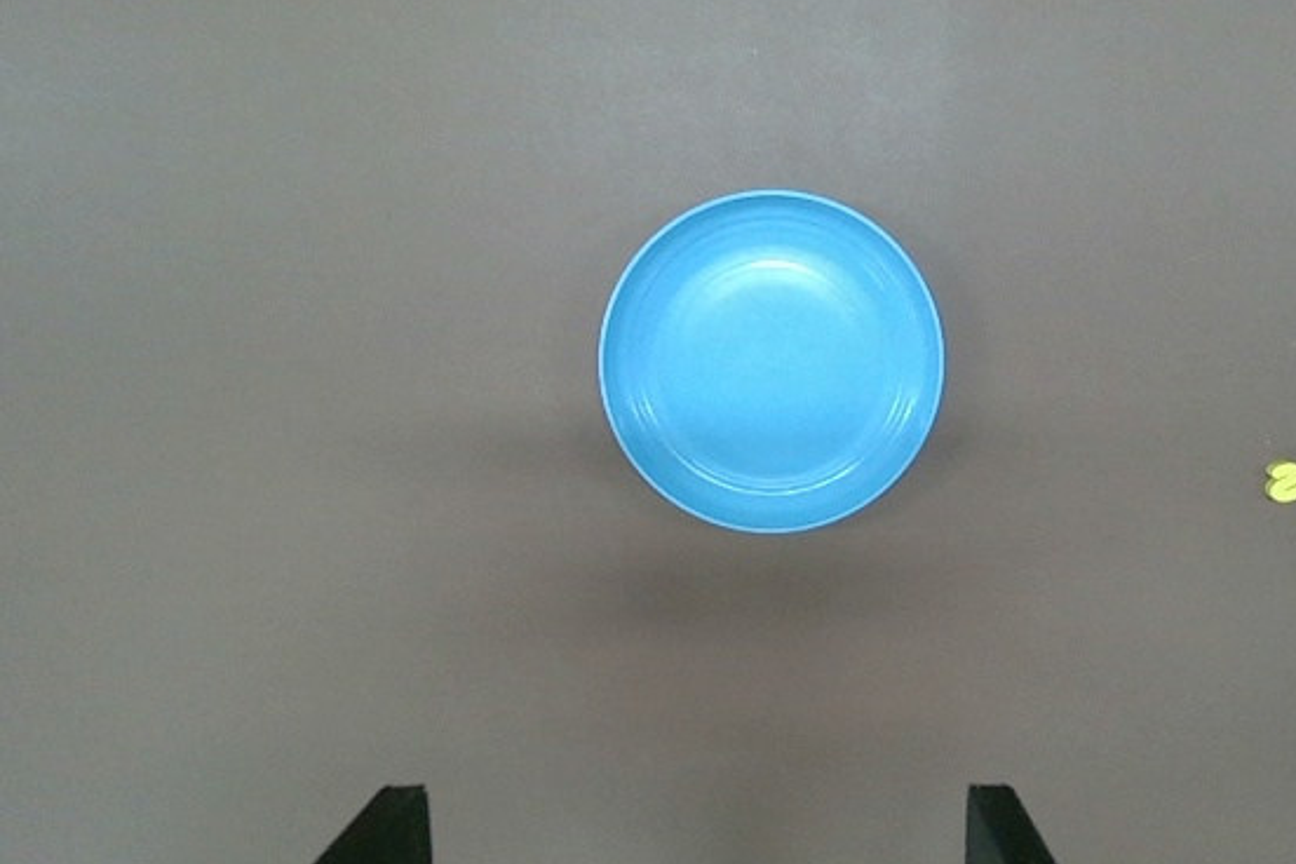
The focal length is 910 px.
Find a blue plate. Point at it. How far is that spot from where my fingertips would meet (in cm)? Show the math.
Where the fingertips would meet: at (701, 805), depth ≈ 16.4 cm
Blue plate: at (773, 358), depth ≈ 53.6 cm
Ahead = object depth − fingertip depth = 53.6 − 16.4 = 37.2 cm
Right of the fingertips ≈ 1.9 cm
Down from the fingertips ≈ -12.3 cm
Straight-line distance = √(ahead² + right² + down²) = √(37.2² + 1.9² + (-12.3)²) = 39.2 cm
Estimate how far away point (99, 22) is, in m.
0.497
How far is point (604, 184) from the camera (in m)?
0.518
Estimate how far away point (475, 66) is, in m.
0.503
